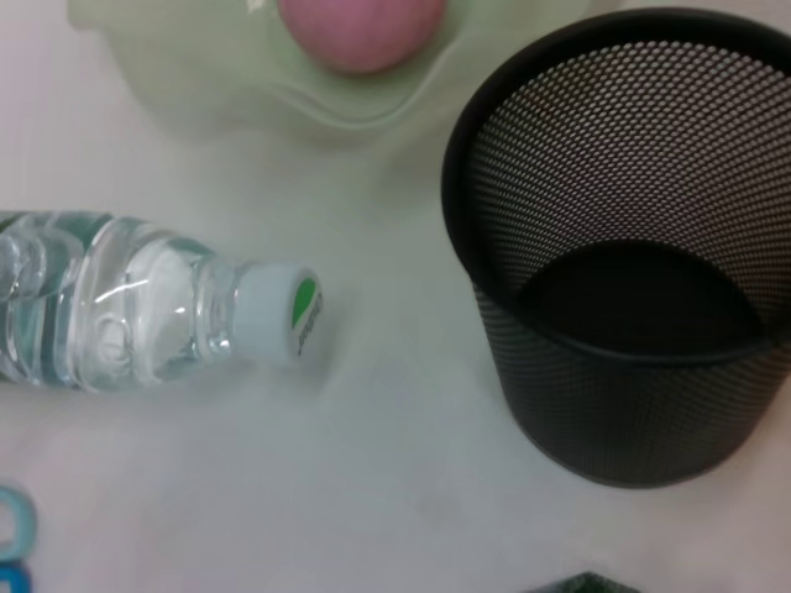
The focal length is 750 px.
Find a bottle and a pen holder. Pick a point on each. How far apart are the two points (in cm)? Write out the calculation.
Bottle: pixel (136, 323), depth: about 23.4 cm
Pen holder: pixel (624, 246), depth: about 24.9 cm
Difference in the image plane: about 15.9 cm
Depth difference = 24.9 - 23.4 = 1.5 cm
Total distance = sqrt(difference in the image plane^2 + depth difference^2) = sqrt(15.9^2 + 1.5^2) = 16.0 cm
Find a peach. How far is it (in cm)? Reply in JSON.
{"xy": [359, 32], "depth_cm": 27.0}
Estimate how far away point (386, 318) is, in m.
0.265
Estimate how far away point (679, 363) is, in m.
0.131
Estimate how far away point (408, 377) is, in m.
0.252
